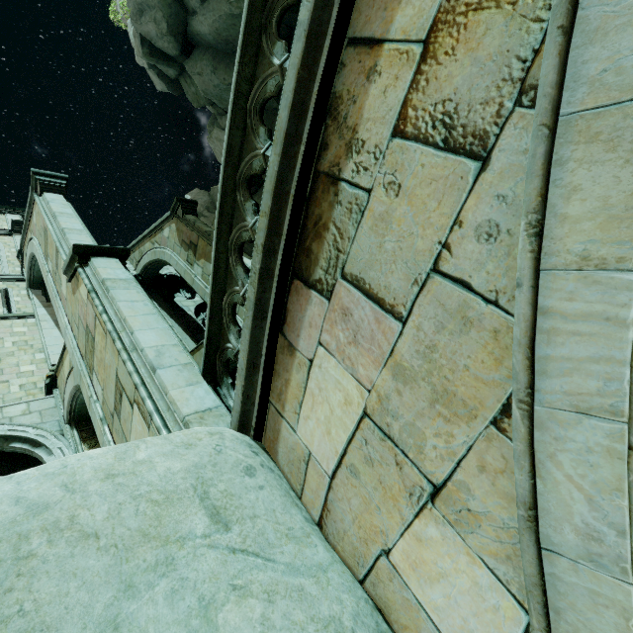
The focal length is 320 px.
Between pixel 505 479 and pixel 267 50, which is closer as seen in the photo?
pixel 505 479

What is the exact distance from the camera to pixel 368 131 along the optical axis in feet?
6.64

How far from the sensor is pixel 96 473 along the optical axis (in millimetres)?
2010

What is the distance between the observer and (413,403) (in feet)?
6.38

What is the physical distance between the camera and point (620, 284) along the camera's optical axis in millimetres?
1183

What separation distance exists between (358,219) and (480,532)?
1974 mm

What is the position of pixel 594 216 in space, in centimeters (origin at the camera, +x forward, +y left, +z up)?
(122, -107, 39)

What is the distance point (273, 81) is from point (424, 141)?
1.97 meters

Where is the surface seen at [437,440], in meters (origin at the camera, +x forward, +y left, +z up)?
(1.86, -0.71, -0.73)

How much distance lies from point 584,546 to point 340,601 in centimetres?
153

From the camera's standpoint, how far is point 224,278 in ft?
12.3

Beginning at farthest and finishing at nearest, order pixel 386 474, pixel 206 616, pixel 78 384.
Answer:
pixel 78 384 > pixel 386 474 > pixel 206 616

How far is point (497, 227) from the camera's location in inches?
61.2

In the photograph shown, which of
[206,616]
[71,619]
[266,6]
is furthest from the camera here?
[266,6]

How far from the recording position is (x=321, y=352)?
8.08 feet

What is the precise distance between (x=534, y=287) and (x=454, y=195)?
66 cm

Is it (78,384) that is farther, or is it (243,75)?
(78,384)

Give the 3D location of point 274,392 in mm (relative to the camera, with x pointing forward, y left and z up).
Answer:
(2928, 389, -700)

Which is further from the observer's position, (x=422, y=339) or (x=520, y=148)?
(x=422, y=339)

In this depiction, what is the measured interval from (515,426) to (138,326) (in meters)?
4.58

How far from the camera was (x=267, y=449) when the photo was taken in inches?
121

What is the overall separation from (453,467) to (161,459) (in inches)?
78.2

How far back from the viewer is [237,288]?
3.57 metres
